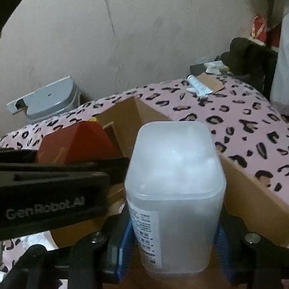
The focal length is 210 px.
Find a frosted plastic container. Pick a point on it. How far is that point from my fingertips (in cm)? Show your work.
Where the fingertips would meet: at (175, 200), depth ≈ 12.9 cm
Frosted plastic container: at (174, 179), depth ≈ 8.0 cm
Ahead = object depth − fingertip depth = 8.0 − 12.9 = -4.9 cm
Right of the fingertips ≈ 0.0 cm
Down from the fingertips ≈ -2.2 cm
Total distance = √(ahead² + right² + down²) = √((-4.9)² + 0.0² + (-2.2)²) = 5.4 cm
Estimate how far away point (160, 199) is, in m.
0.075
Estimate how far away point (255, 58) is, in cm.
100.6
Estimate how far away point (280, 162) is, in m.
0.349
